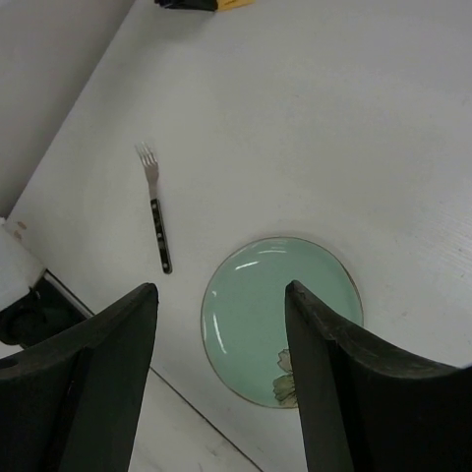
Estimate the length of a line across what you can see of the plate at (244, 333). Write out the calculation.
Actual size ≈ 20.3 cm
Opposite edges: (222, 381), (326, 250)
Size in pixels = √((326 − 222)² + (381 − 250)²) = 167 px
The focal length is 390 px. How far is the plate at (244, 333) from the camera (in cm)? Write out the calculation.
Depth = focal length × actual size / size in pixels = 390 × 20.3 / 167 = 47.4 cm
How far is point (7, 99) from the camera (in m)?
0.650
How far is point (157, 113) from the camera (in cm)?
62.1
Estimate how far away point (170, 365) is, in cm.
51.9
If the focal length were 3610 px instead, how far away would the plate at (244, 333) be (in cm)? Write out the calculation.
Depth = focal length × actual size / size in pixels = 3610 × 20.3 / 167 = 438.8 cm
